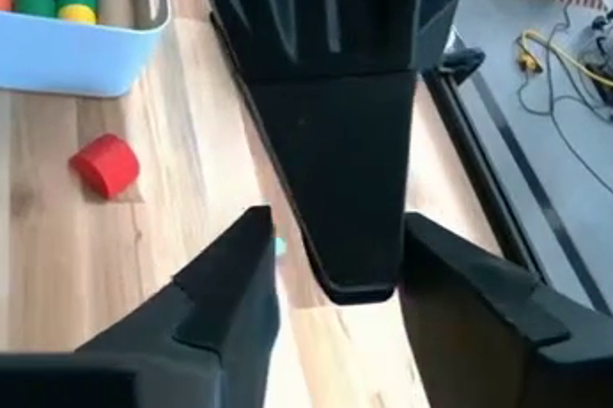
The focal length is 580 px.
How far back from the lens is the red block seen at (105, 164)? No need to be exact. 38 centimetres
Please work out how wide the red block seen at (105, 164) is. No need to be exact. 4 centimetres
